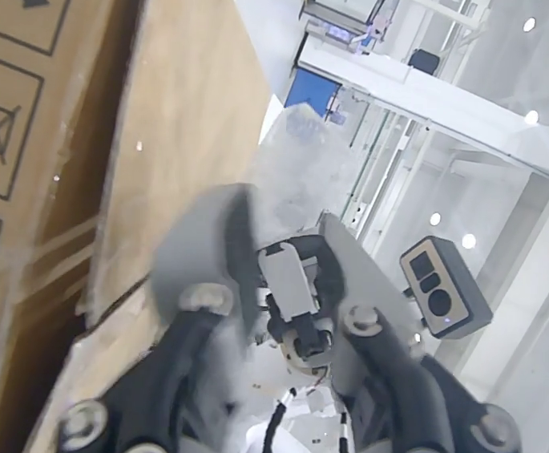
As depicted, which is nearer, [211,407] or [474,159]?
[211,407]

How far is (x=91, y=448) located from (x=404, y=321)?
0.227 ft

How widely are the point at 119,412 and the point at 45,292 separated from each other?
5.8 centimetres

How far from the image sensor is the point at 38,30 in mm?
91

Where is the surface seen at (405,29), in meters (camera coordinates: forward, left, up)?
(5.674, -1.980, 2.995)

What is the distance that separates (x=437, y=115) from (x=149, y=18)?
570.4cm

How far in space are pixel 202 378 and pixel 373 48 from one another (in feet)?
21.495

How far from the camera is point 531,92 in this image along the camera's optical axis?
5044 millimetres

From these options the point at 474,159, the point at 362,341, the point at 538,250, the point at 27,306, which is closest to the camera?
the point at 362,341

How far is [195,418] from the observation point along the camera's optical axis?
0.077 m

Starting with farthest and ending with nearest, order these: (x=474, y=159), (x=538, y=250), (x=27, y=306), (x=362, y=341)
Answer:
(x=474, y=159) > (x=538, y=250) > (x=27, y=306) > (x=362, y=341)

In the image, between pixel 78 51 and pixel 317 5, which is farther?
pixel 317 5

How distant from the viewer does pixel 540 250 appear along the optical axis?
15.330 feet

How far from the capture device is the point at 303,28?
5729 mm

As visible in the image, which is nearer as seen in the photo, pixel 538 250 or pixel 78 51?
pixel 78 51

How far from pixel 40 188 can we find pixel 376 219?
7.156m

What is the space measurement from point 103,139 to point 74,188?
0.017 meters

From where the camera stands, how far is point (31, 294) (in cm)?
10.7

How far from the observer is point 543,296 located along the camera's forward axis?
4802 millimetres

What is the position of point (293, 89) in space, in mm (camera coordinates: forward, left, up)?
(6273, -325, 2262)

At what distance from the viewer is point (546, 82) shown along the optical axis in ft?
15.875

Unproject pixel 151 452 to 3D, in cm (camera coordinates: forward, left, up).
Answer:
(6.2, 2.0, -3.7)

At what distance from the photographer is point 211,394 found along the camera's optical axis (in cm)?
8.3
